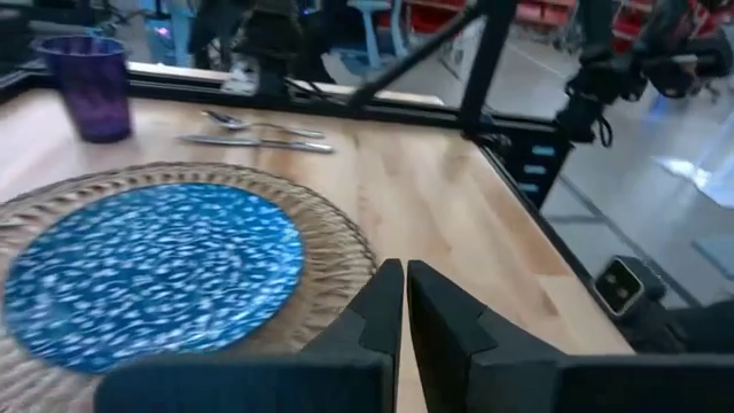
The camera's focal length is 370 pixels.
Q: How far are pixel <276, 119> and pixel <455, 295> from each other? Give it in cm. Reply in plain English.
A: About 62.3 centimeters.
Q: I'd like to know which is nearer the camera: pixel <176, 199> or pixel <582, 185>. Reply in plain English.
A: That's pixel <176, 199>.
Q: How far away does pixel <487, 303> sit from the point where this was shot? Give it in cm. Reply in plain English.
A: 36.4 centimeters, roughly.
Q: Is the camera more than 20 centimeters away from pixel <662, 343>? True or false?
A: True.
